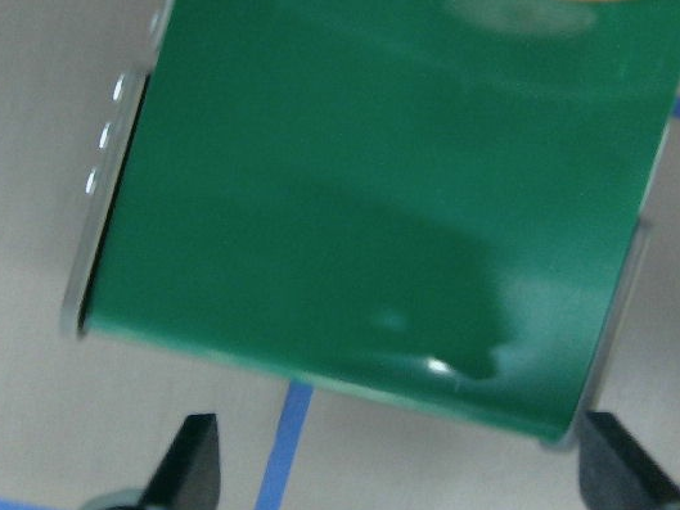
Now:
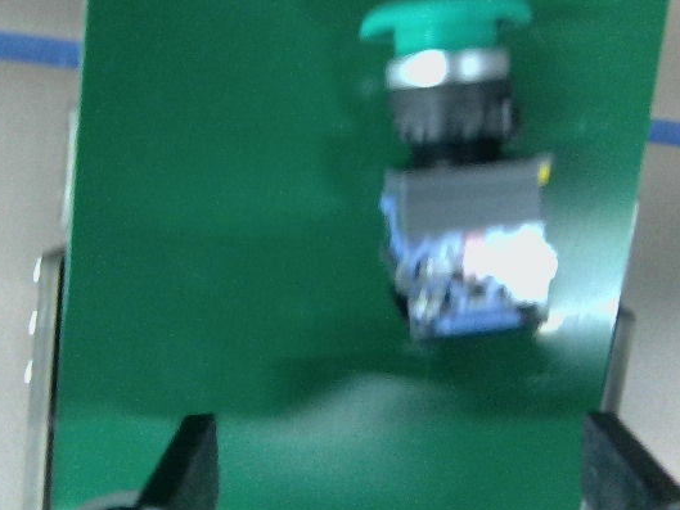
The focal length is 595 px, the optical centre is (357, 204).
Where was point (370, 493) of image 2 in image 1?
[385, 347]
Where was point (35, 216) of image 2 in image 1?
[94, 72]
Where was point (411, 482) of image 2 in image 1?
[425, 344]
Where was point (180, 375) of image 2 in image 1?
[231, 195]
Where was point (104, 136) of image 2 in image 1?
out of view
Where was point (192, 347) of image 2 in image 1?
[246, 170]
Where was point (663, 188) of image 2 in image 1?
[679, 160]
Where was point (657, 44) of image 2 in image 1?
out of view
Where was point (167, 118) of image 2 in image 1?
out of view
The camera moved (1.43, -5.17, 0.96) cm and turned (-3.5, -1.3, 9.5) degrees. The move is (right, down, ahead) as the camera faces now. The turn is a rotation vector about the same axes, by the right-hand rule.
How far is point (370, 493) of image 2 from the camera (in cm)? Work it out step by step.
In image 1: (385, 347)
Lens distortion: small
Without the rotation = (385, 347) rotated by (3.5, 1.3, -9.5) degrees = (418, 302)
Shift in y = 302 - 493 = -191 px
Pixels from centre = 302 - 204 = 98 px
Depth = (focal length * move down - pixels from centre * move ahead) / shift = (595 * (-5.17) - 98 * 0.96) / (-191) = (-3076.15 - 94.08) / (-191) = -3170.23 / (-191) = 16.6 cm
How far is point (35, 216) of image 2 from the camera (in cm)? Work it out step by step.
In image 1: (94, 72)
Lens distortion: small
Without the rotation = (94, 72) rotated by (3.5, 1.3, -9.5) degrees = (85, 80)
Shift in y = 80 - 216 = -136 px
Pixels from centre = 80 - 204 = -124 px
Depth = (focal length * move down - pixels from centre * move ahead) / shift = (595 * (-5.17) - (-124) * 0.96) / (-136) = (-3076.15 - (-119.04)) / (-136) = -2957.11 / (-136) = 21.7 cm
